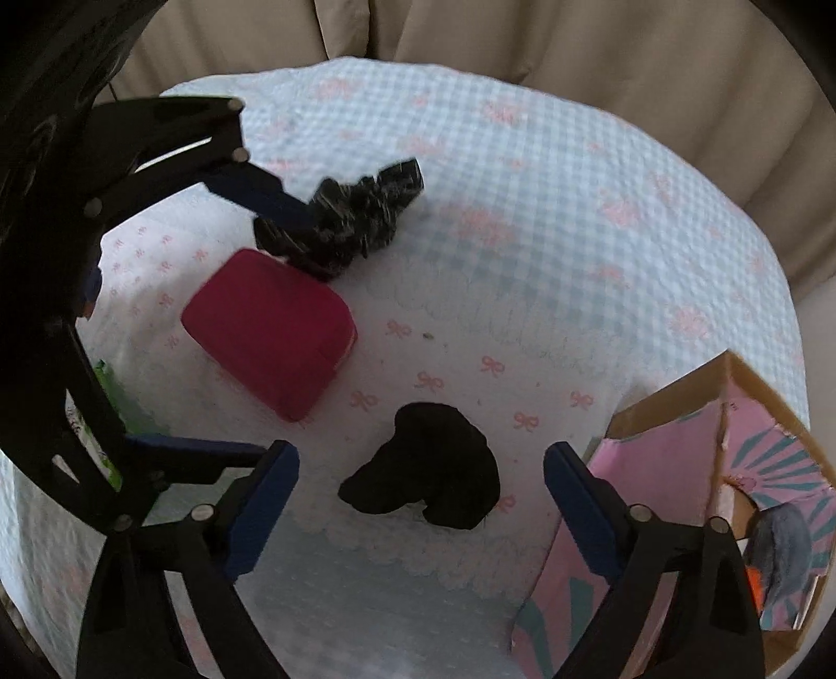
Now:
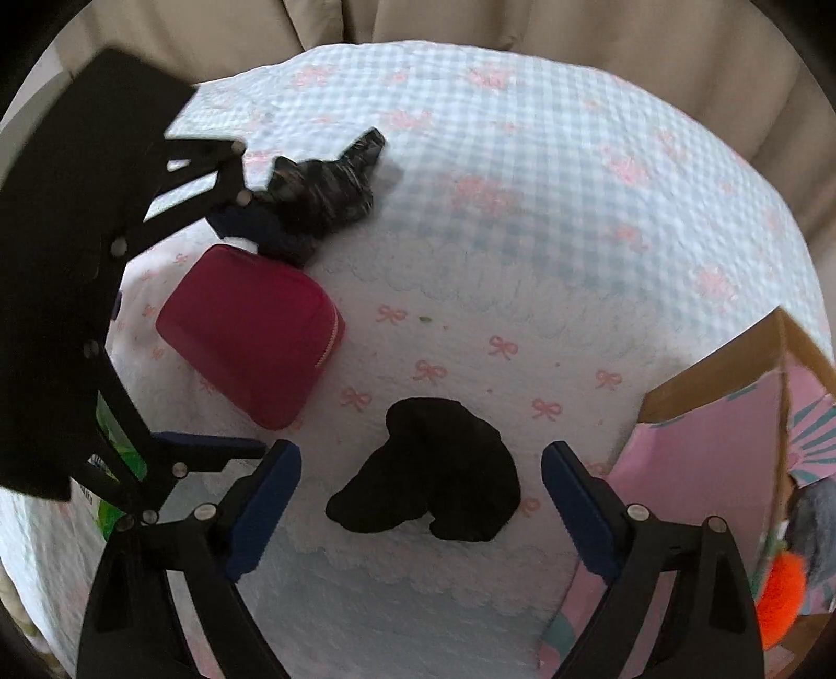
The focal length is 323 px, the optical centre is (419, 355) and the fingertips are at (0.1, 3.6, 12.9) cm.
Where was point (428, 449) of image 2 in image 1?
[427, 446]
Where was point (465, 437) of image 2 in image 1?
[461, 439]
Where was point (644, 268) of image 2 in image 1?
[623, 305]
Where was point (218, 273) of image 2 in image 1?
[245, 275]
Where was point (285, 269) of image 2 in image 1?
[309, 279]
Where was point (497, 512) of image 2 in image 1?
[482, 507]
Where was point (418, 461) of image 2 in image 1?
[418, 456]
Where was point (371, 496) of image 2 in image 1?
[376, 490]
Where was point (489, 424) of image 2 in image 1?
[478, 430]
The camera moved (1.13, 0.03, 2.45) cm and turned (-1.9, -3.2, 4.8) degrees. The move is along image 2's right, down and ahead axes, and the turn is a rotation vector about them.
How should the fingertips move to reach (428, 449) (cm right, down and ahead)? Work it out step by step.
Same point in image 1: (427, 446)
Lens distortion: small
Without the rotation = (427, 446) rotated by (1.9, 3.2, -4.8) degrees = (452, 433)
Disparity in x = 452 - 428 = 24 px
Pixels from centre = 452 - 419 = 33 px
Depth = (focal length × move right - pixels from centre × move ahead) / disparity = (323 × 1.13 - 33 × 2.45) / 24 = (364.99 - 80.85) / 24 = 284.14 / 24 = 11.8 cm
Right of the camera = (x - centre x) × depth / focal length = (428 - 419) × 11.8 / 323 = 0.3 cm
Down from the camera = (y - centre y) × depth / focal length = (449 - 355) × 11.8 / 323 = 3.4 cm
From the fingertips = (right, down, depth) - fingertips = (0.3, 3.4, 11.8) - (0.1, 3.6, 12.9) = (0.2, -0.2, -1.1) cm
Would the fingertips close on that exact spot? yes
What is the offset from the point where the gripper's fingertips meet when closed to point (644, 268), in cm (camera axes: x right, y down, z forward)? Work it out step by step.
Same point in image 1: (623, 305)
Lens distortion: too large to triangulate
Depth by eye ≈ 16.6 cm
Right of the camera ≈ 14.6 cm
Down from the camera ≈ -5.7 cm
From the fingertips = (right, down, depth) - fingertips = (14.6, -5.7, 16.6) - (0.1, 3.6, 12.9) = (14.5, -9.3, 3.7) cm
Would the fingertips close on that exact spot? no
